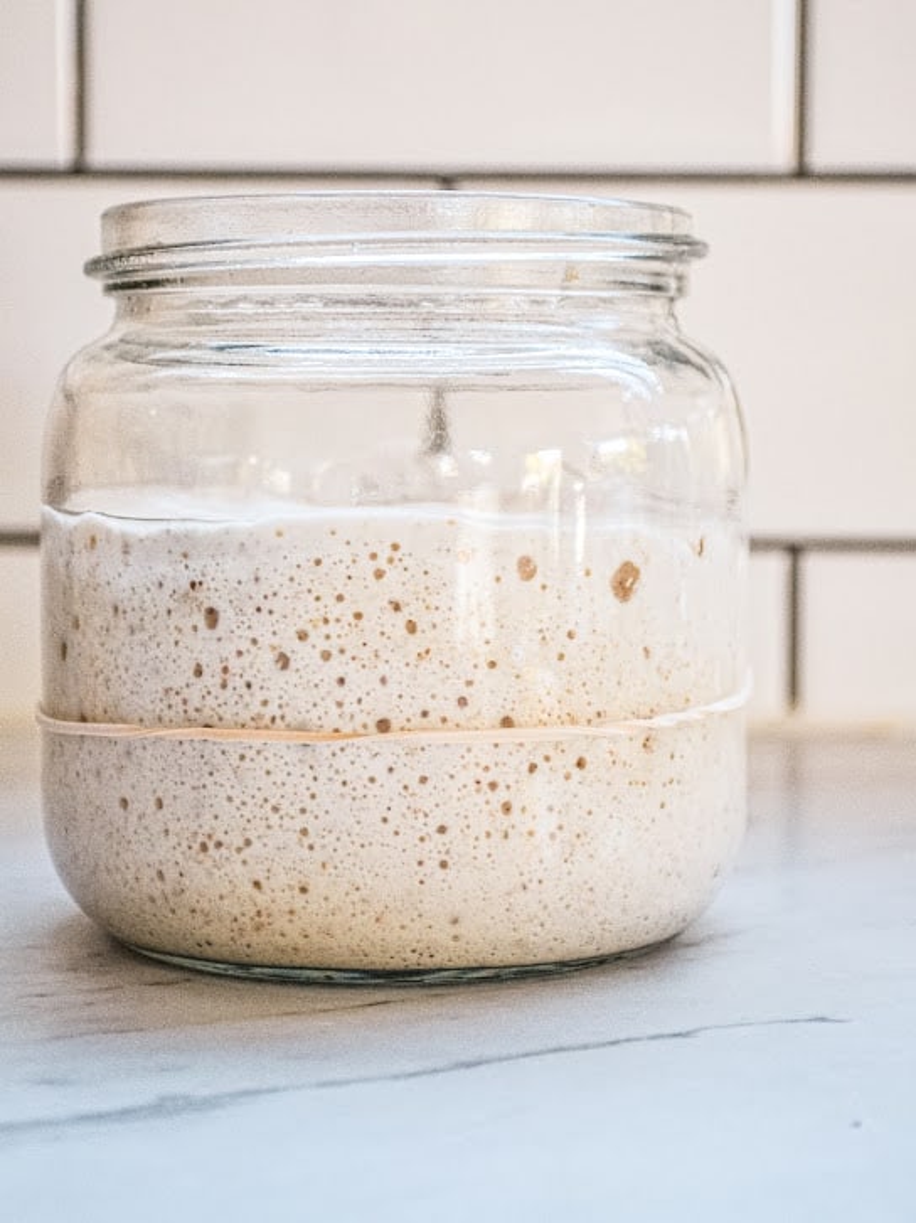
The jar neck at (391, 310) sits 41 centimetres from the camera.
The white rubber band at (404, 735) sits 39 centimetres from the camera.
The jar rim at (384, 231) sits 40 centimetres from the camera.
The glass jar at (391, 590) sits 39 centimetres from the camera.
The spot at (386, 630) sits 39 centimetres from the camera.
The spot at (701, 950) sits 43 centimetres from the camera.
